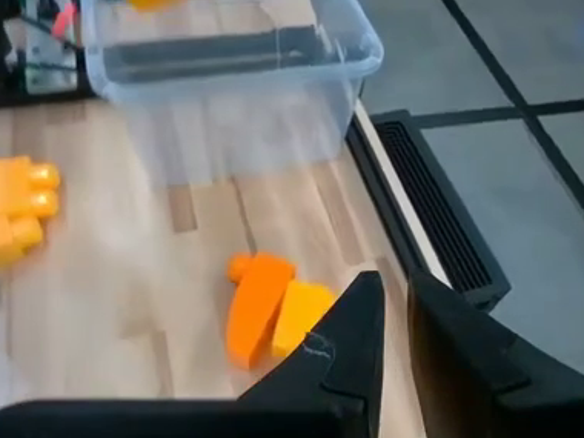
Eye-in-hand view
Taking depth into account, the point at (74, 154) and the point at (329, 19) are 12.2 inches apart.
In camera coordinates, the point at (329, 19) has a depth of 21.5 inches.
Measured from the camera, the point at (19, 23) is 25.3 inches away.
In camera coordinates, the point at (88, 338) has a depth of 17.5 inches.
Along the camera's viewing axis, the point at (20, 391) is 16.5 inches out.
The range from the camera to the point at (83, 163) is 21.7 inches.
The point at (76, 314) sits 18.0 inches from the camera.
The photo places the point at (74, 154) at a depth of 22.0 inches.
